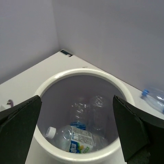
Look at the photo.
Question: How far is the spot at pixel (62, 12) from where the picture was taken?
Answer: 79.8 centimetres

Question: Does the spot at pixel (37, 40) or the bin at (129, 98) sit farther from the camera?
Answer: The spot at pixel (37, 40)

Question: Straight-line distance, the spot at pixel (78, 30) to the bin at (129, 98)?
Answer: 58.6 centimetres

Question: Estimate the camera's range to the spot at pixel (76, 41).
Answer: 85.8 centimetres

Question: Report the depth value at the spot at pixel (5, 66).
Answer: 78.4 centimetres

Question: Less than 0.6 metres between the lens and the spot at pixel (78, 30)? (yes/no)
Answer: No

